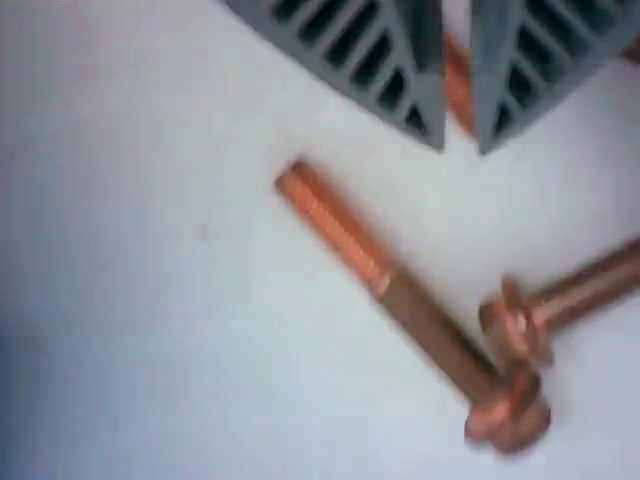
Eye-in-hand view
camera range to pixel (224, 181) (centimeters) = 20.2
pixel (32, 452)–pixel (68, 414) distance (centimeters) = 1.6
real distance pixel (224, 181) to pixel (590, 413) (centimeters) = 17.6
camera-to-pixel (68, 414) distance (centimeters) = 16.3
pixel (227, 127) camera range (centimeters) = 21.2
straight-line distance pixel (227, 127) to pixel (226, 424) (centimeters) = 12.8
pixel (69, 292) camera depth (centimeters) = 17.9
